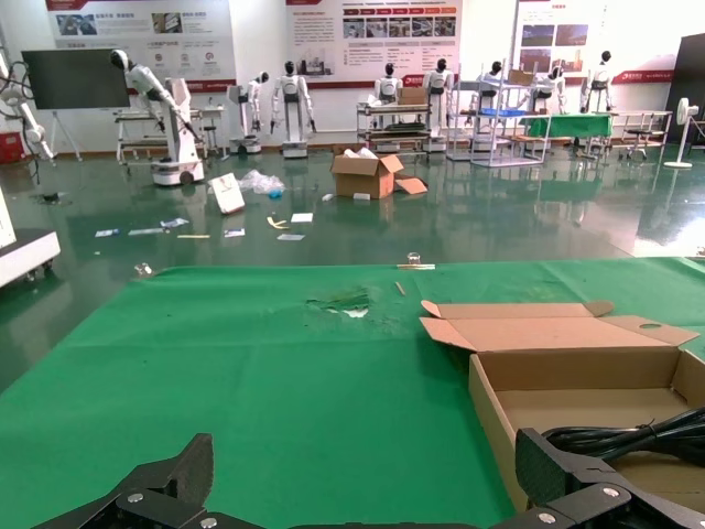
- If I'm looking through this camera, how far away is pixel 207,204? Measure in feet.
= 13.4
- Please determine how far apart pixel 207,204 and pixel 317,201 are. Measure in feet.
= 3.4
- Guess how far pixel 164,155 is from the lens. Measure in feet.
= 17.3
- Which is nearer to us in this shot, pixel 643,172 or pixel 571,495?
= pixel 571,495
